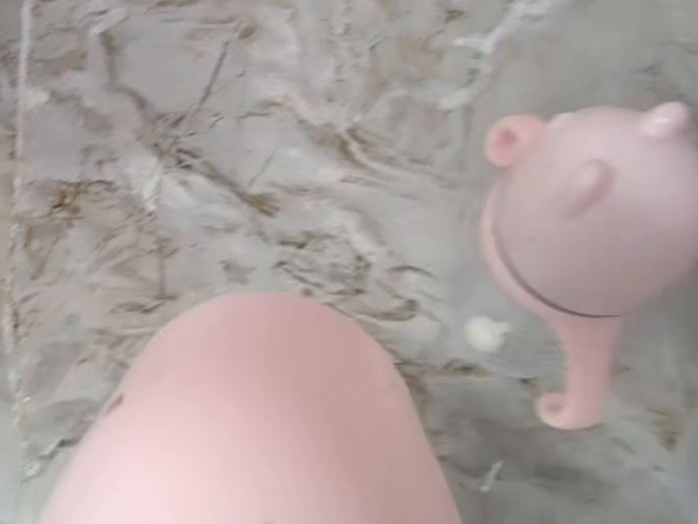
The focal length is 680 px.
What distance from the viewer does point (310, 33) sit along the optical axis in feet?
1.500

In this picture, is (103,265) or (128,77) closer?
(103,265)

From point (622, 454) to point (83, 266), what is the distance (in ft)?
1.043

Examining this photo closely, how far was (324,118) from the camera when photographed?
0.440 metres

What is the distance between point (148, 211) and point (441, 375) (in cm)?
19.8

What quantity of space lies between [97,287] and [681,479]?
332 mm

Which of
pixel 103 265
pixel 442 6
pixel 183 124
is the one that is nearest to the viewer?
pixel 103 265

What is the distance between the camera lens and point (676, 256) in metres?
0.243

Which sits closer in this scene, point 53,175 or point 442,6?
point 53,175

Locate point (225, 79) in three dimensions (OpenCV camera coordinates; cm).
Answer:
(-8.6, -11.7, 44.6)

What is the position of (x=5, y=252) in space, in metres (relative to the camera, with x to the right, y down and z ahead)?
(-0.220, -0.006, 0.406)

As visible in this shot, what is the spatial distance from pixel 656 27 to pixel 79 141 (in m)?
0.388

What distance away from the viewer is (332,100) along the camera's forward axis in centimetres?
44.4

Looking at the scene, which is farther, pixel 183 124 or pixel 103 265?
pixel 183 124

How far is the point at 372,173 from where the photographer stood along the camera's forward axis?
0.431 metres

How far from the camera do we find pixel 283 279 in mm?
410

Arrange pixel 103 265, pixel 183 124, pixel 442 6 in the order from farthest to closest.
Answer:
pixel 442 6, pixel 183 124, pixel 103 265

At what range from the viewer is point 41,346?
0.392 m

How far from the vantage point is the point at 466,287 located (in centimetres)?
41.4

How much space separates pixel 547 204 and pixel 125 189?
10.91 inches

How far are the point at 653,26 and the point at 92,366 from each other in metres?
0.411

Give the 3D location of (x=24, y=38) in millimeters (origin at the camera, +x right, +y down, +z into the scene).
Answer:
(-235, -151, 449)

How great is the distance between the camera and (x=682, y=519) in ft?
1.270
